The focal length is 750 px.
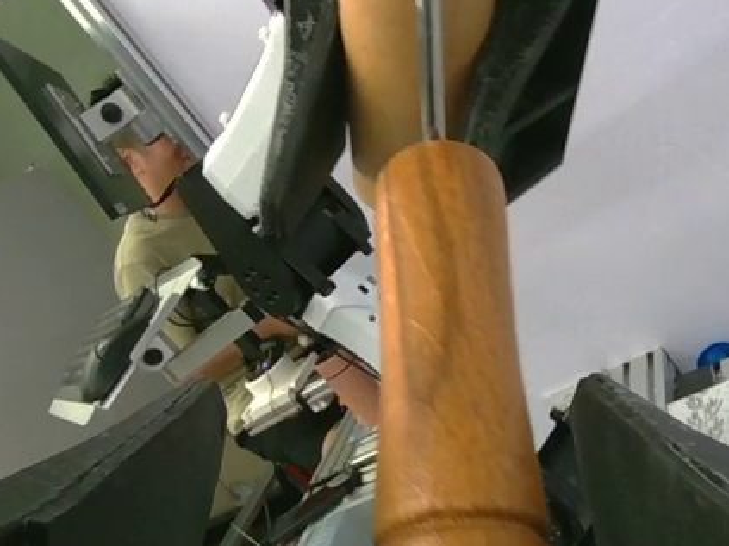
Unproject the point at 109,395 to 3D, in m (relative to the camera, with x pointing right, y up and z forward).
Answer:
(-0.247, -0.119, 0.734)

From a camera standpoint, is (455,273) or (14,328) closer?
(455,273)

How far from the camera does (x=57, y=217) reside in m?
2.51

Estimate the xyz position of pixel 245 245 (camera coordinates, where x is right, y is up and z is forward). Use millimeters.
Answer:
(-82, 19, 527)

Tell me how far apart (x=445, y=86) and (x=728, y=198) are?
640 millimetres

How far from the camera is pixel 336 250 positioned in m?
0.54

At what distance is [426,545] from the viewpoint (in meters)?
0.10

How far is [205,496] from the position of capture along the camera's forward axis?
0.454 ft

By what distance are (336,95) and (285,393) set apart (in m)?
1.36

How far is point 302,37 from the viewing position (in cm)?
19.8

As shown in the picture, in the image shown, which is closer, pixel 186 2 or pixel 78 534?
pixel 78 534

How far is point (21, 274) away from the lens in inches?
91.61

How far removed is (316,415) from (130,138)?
31.26 inches

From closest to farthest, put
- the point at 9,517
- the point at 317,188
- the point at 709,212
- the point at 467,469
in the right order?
the point at 9,517 → the point at 467,469 → the point at 317,188 → the point at 709,212

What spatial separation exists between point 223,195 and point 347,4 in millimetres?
343

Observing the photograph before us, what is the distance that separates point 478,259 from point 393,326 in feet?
0.07

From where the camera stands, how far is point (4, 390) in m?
2.12

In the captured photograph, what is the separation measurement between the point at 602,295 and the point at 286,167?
68.8cm

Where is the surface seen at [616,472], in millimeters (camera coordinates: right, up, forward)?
(41, -33, 119)

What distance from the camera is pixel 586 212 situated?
77.9cm

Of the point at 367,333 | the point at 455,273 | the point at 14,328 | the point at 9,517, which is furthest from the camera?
the point at 14,328

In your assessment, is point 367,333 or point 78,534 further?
point 367,333

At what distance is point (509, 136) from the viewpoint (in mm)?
201
